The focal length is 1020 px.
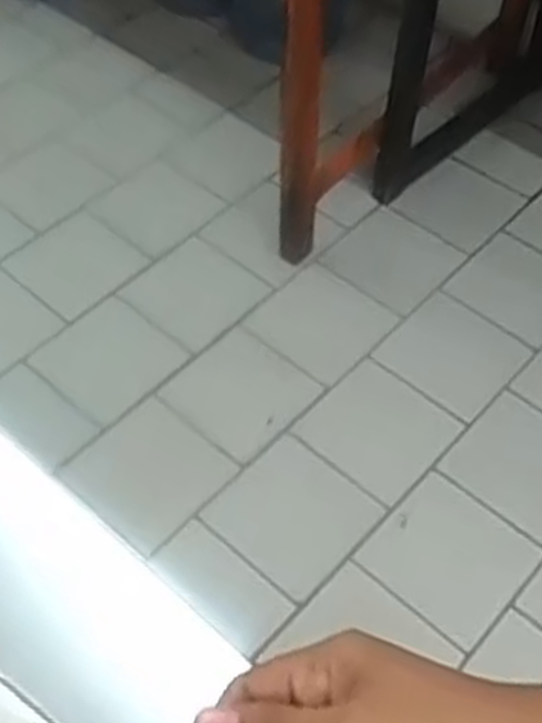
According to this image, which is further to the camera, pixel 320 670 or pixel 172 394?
pixel 172 394

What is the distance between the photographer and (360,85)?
1779 mm

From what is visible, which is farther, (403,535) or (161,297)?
(161,297)

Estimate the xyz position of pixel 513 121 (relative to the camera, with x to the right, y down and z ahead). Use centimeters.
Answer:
(47.1, -46.5, 196.3)

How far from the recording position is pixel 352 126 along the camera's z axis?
1.82 meters

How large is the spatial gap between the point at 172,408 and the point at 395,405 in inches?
13.17

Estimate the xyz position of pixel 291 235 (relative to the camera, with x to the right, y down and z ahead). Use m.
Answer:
(0.034, -0.210, 1.690)

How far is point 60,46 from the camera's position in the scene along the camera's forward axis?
2.03 metres

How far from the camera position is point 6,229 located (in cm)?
187.1

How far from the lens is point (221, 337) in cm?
157.8

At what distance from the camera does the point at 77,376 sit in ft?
5.16

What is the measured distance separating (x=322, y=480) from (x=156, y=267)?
0.45 metres

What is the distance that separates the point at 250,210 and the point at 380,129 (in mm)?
293

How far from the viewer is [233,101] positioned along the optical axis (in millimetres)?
2054

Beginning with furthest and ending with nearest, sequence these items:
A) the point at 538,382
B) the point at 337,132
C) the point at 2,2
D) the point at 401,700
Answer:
the point at 2,2 → the point at 337,132 → the point at 538,382 → the point at 401,700

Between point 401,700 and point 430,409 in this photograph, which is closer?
point 401,700

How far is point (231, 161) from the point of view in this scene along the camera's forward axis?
180.2cm

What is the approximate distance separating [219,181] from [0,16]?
653mm

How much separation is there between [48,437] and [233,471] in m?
0.30

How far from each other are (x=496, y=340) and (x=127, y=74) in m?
0.94

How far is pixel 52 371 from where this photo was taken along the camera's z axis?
5.136 feet

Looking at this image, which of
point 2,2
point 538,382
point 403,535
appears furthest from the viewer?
point 2,2

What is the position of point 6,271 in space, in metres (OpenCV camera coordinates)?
(-0.431, -0.145, 1.643)
